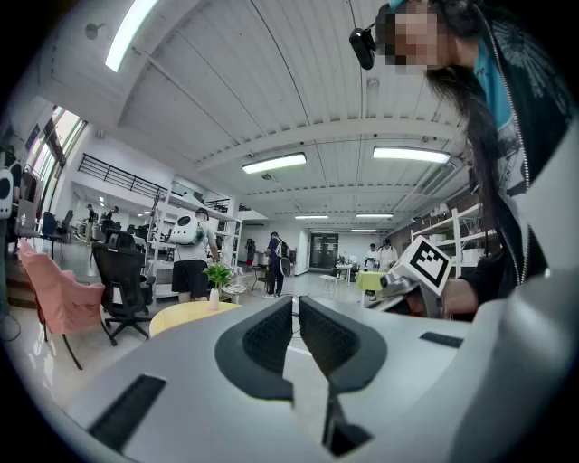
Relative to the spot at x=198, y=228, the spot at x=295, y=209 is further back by 3.64 m.
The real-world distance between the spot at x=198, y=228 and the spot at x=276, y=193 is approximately 2.87 m.
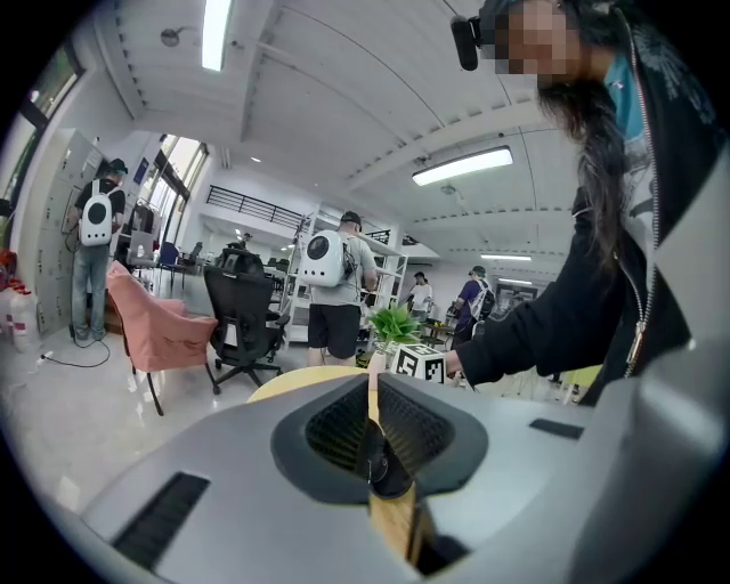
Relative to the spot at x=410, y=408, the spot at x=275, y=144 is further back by 1.91 m.
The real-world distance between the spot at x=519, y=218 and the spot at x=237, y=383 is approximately 4.55 m.
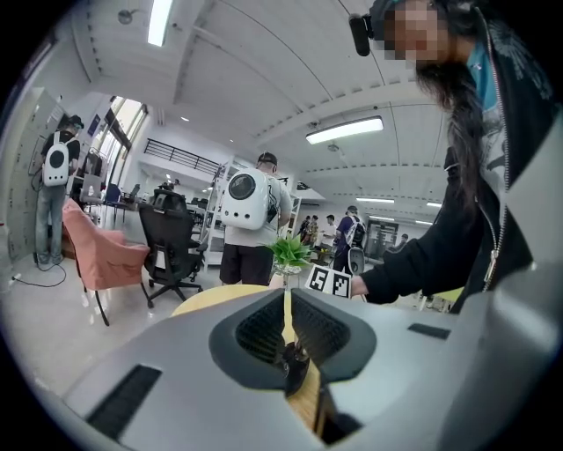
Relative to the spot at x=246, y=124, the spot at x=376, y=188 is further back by 1.35 m.
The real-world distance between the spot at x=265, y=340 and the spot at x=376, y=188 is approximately 4.85 m.
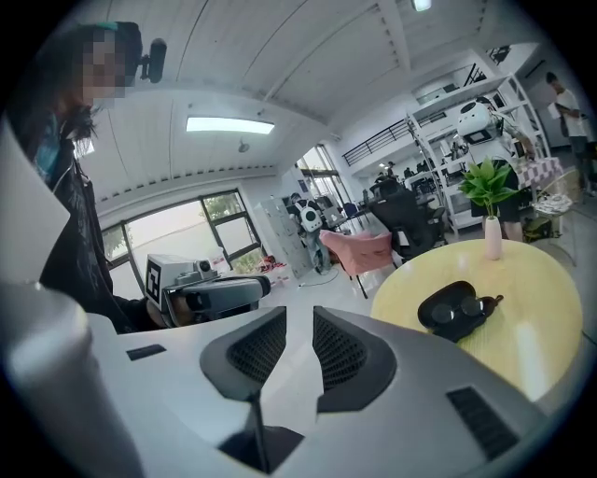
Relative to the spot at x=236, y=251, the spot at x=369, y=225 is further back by 1.02 m.
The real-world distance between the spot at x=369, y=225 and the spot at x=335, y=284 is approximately 2.71 m.
